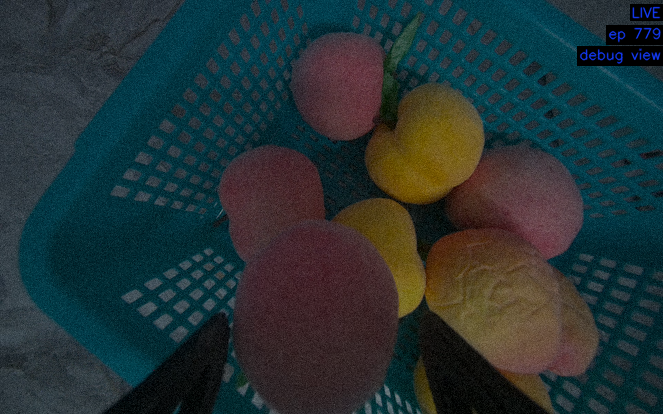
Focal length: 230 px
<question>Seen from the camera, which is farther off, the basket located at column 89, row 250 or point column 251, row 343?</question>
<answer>The basket located at column 89, row 250.</answer>
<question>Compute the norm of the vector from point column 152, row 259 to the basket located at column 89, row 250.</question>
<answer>30 mm.</answer>
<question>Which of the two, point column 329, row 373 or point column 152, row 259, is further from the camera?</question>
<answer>Point column 152, row 259.</answer>
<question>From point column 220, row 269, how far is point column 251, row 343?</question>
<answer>120 mm.</answer>
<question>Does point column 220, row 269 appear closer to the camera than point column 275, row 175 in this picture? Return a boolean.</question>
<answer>False</answer>
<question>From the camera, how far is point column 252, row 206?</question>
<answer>139 mm.</answer>
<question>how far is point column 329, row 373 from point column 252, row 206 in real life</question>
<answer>93 mm.</answer>
